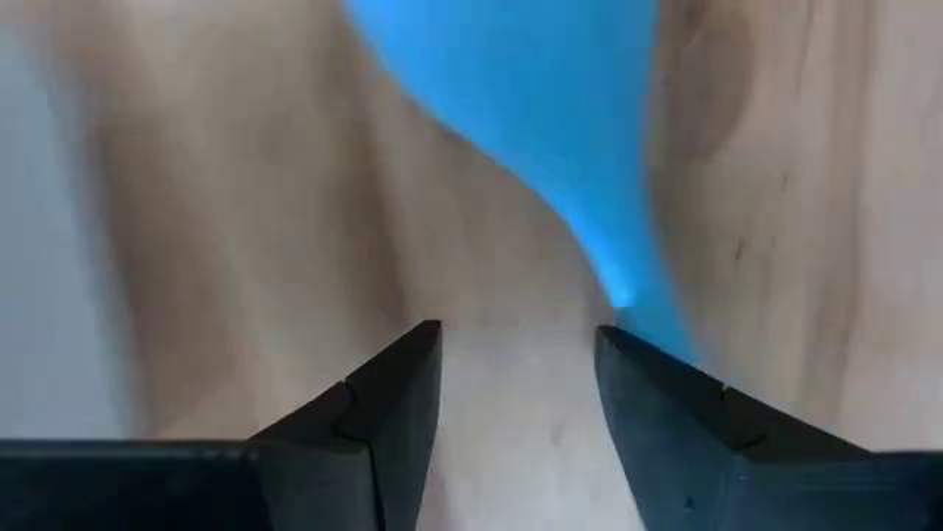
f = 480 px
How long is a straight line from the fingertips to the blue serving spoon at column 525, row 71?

6.0 cm

